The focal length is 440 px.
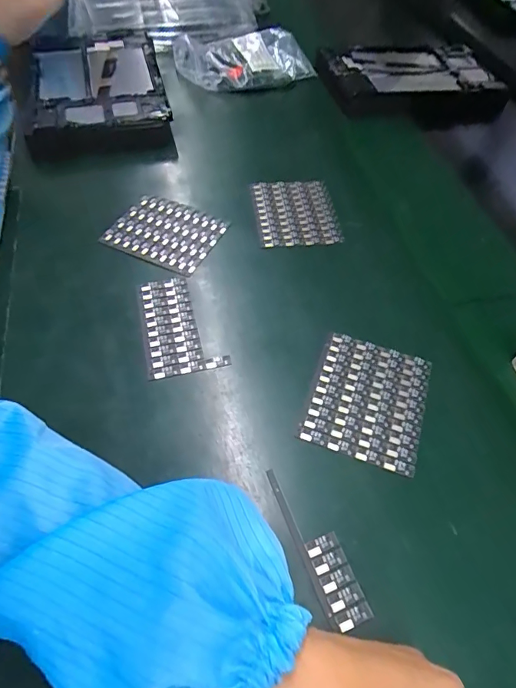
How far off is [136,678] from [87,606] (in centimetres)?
3.4

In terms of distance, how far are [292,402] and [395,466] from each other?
0.083m

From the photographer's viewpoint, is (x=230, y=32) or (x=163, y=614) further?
(x=230, y=32)

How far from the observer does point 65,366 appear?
344mm

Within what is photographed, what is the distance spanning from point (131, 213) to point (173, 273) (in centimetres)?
9.2

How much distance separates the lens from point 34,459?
217mm

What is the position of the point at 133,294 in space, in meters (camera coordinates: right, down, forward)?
(-0.108, -0.043, 0.383)

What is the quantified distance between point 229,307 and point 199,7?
72.0 centimetres

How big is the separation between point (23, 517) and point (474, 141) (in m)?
1.298

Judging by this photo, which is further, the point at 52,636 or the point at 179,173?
the point at 179,173

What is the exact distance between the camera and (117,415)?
322 mm

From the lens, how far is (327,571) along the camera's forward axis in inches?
10.36

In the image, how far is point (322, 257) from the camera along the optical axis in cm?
42.5

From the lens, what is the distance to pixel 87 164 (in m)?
0.536

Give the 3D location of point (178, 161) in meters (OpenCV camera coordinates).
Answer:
(-0.095, -0.217, 0.527)

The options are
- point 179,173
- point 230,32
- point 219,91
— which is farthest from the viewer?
point 230,32

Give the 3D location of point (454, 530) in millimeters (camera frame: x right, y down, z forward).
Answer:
(124, 118, 279)

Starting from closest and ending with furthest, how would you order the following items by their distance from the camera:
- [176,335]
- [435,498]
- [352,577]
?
1. [352,577]
2. [435,498]
3. [176,335]

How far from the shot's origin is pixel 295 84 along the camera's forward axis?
62.9 cm

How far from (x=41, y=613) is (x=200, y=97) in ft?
1.931

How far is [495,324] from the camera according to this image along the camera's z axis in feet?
1.346

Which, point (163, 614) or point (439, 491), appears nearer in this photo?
point (163, 614)

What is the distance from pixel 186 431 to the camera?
31.5cm
